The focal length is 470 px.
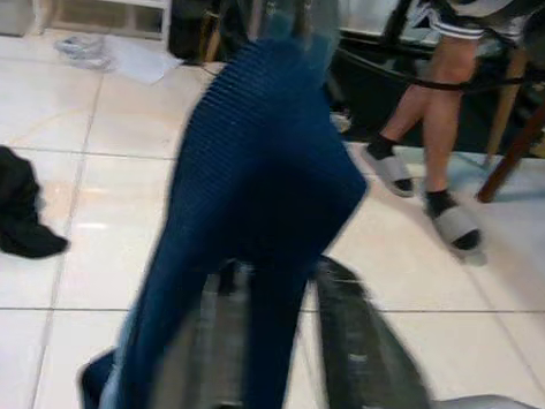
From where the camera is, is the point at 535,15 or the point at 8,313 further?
the point at 8,313

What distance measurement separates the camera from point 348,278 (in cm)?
11.6

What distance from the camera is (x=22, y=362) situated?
917 mm

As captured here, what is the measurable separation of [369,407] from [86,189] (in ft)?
4.31

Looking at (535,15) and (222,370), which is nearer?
(222,370)

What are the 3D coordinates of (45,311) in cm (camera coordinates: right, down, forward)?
(-49.6, 23.4, 99.3)

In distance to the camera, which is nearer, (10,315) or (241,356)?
(241,356)

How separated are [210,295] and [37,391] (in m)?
0.98

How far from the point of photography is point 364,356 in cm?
8.2

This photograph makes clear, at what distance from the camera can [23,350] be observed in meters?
0.93

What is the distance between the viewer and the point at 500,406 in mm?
297

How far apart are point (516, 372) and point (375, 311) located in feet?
4.18

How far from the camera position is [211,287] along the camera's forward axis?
9.2cm

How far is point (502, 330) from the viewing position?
1256 millimetres

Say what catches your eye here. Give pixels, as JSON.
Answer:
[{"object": "hanging cloth", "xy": [262, 168]}]

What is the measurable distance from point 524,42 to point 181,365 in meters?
0.28

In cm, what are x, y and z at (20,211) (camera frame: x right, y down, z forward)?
(-62.0, 1.8, 110.0)

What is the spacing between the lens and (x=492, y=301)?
1324 mm
